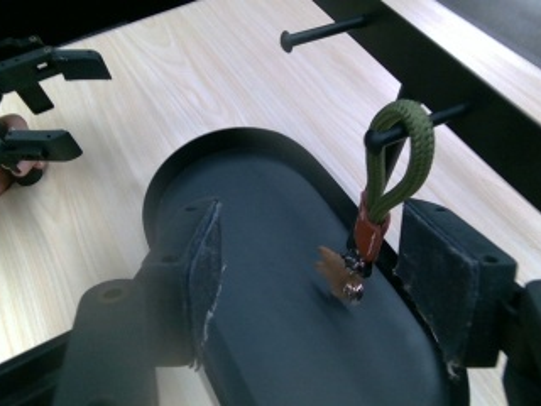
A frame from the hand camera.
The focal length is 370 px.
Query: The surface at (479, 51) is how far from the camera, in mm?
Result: 431 mm
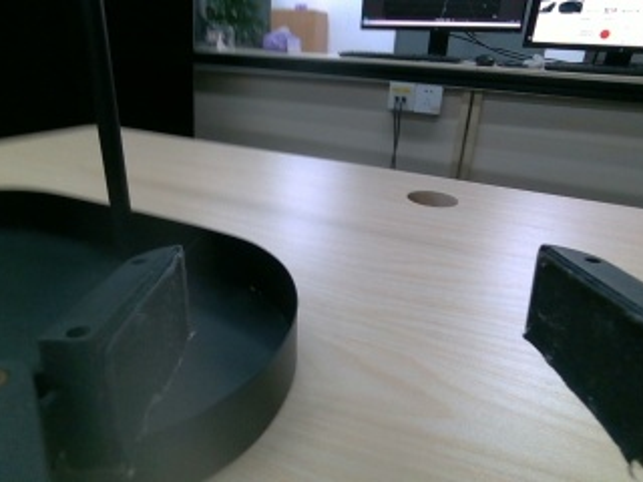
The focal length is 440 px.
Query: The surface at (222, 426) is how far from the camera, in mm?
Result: 143 mm
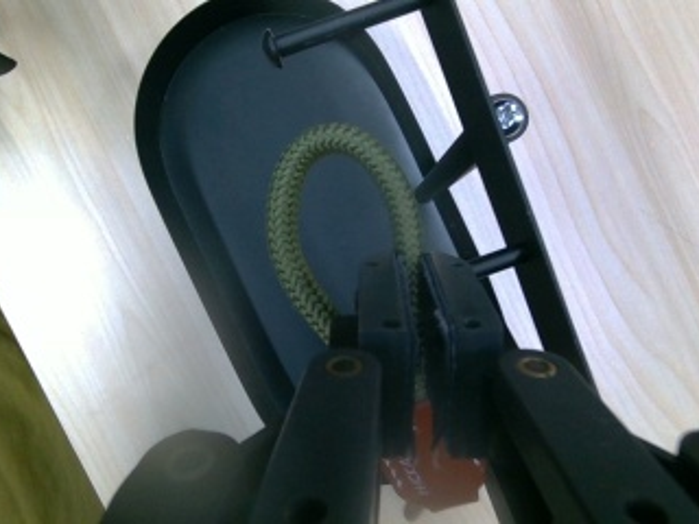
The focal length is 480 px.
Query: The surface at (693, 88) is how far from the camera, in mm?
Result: 284 mm
